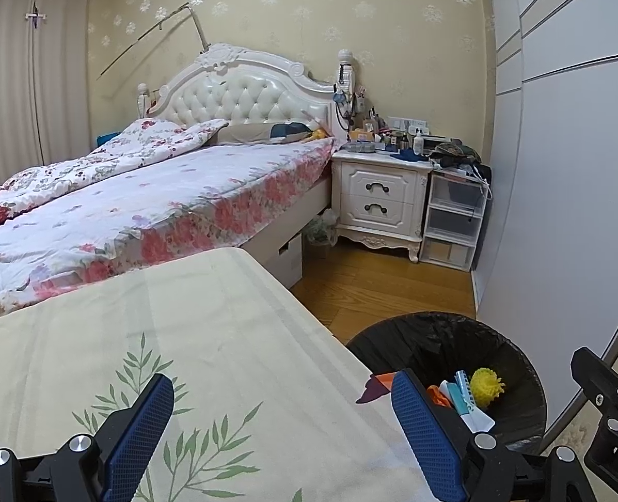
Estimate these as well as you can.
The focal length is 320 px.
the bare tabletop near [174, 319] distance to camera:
30.3 cm
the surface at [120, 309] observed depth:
31.5 cm
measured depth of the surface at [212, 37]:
199.0 cm
